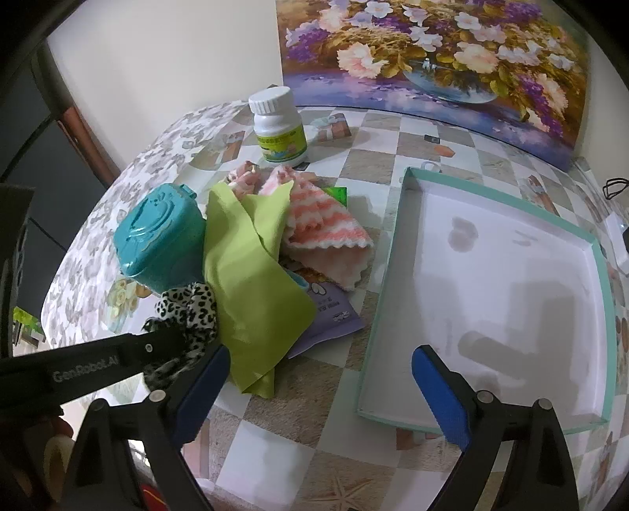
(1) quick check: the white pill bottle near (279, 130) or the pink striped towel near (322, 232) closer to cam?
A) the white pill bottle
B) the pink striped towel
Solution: B
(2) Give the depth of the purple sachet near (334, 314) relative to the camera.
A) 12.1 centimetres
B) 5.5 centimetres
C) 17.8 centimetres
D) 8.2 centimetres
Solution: C
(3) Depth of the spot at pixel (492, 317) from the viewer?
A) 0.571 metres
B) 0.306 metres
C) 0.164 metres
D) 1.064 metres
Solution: C
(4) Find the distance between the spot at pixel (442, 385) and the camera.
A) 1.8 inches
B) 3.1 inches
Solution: B
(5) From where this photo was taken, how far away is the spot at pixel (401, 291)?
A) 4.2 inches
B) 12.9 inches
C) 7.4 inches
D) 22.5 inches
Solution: C
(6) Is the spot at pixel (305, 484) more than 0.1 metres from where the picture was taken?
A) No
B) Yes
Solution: B
